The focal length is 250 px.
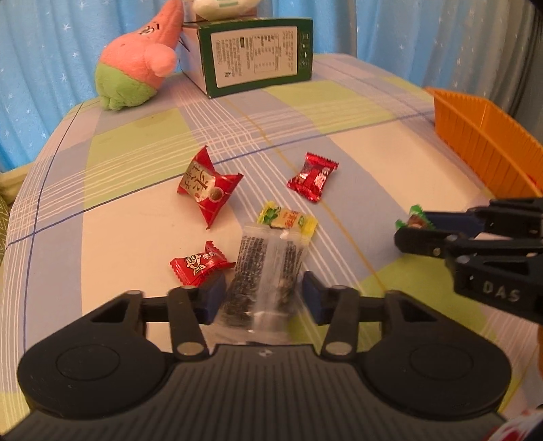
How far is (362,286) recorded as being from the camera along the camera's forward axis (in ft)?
0.553

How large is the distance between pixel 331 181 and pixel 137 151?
0.763 feet

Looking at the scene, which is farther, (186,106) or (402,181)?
(186,106)

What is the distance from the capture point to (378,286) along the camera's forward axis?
0.549 feet

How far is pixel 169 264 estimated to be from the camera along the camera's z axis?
182mm

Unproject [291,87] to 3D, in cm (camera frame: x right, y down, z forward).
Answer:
(4.6, -22.3, 40.4)

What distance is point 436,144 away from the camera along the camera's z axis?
0.300m

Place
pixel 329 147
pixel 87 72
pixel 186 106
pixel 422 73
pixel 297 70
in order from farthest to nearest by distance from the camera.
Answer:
pixel 422 73 > pixel 87 72 > pixel 297 70 > pixel 186 106 > pixel 329 147

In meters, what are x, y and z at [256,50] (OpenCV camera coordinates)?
(-0.013, -0.265, 0.350)

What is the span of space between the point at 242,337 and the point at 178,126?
0.285m

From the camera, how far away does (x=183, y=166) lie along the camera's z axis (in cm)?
25.9

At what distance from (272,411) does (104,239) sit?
0.214 m

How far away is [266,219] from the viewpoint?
0.200 meters

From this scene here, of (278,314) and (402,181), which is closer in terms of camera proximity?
(278,314)

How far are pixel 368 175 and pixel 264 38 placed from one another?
11.11 inches

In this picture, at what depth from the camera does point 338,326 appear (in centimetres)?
7.1

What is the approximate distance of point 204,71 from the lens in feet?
1.120

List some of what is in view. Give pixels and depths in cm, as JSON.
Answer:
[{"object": "small red candy", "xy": [199, 266], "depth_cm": 16.6}, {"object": "yellow-green candy", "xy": [288, 221], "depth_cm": 19.5}, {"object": "large red packet", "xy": [209, 187], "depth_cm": 19.7}]
